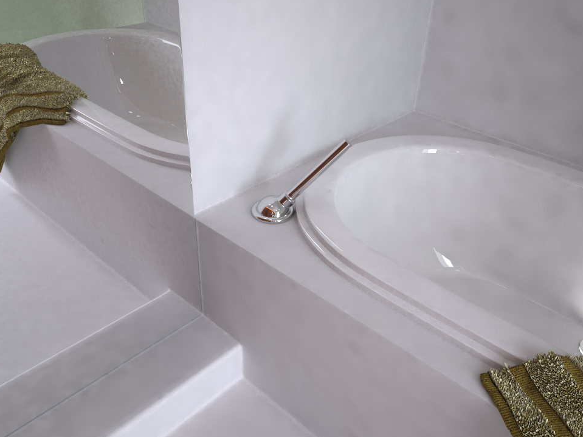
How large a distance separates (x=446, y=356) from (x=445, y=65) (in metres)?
1.19

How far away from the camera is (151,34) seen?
3.46 ft

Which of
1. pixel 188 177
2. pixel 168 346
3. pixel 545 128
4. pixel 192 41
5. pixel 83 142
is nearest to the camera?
pixel 83 142

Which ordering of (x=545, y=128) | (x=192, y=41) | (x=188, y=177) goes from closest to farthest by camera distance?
(x=192, y=41) → (x=188, y=177) → (x=545, y=128)

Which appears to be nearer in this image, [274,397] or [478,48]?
[274,397]

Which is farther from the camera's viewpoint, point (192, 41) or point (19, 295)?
point (192, 41)

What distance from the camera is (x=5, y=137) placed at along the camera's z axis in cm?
93

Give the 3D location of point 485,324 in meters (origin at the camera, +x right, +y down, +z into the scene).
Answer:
(0.37, 0.20, 1.03)

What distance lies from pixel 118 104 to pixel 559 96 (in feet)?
4.29

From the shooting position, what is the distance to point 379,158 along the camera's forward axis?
5.40 feet

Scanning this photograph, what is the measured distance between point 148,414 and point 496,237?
1.17 m

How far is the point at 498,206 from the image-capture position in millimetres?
1700

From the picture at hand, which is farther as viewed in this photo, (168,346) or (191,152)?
(168,346)

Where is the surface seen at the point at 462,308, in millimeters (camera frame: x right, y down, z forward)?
(339, 178, 1064)

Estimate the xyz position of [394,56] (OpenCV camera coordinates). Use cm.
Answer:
(34, -53, 177)

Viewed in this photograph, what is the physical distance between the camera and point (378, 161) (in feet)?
5.40

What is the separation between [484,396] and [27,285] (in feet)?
2.91

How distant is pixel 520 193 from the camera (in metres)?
1.64

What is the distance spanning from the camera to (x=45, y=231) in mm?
1056

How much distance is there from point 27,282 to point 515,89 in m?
1.51

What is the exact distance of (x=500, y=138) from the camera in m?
1.83

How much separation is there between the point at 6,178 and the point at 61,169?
10 centimetres

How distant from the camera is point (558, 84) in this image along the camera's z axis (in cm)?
164
